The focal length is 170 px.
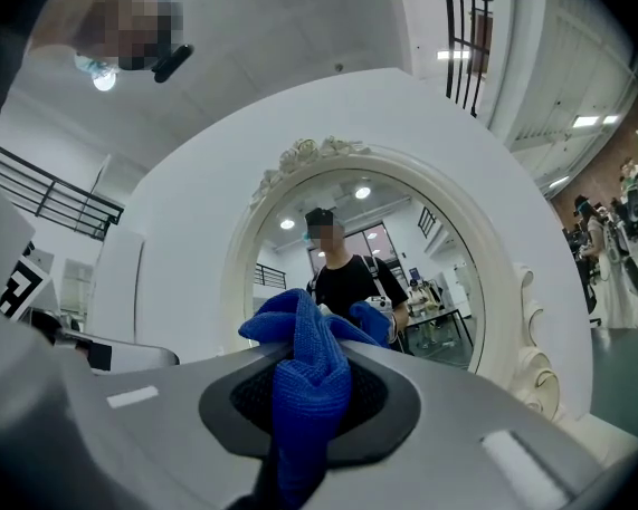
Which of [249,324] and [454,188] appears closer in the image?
[249,324]

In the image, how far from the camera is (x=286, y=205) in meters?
0.424

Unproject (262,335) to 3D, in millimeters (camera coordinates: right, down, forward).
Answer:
(-37, 52, 100)

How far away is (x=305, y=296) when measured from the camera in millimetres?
111

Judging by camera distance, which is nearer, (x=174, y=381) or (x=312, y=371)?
(x=174, y=381)

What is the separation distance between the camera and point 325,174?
0.375 meters

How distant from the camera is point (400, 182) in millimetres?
300

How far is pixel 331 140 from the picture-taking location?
0.334m

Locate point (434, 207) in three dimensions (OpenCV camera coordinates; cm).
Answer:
(20.9, -8.7, 26.9)

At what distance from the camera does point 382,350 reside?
8.4 cm

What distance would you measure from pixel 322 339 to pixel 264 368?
0.110 feet

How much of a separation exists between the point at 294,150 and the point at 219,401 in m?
0.437

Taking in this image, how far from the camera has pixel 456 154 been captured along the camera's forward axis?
0.277m

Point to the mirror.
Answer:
(402,256)

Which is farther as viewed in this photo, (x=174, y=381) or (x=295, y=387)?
(x=295, y=387)

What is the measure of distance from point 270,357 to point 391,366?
59 mm

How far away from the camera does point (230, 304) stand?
0.338 meters

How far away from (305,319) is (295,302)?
21mm
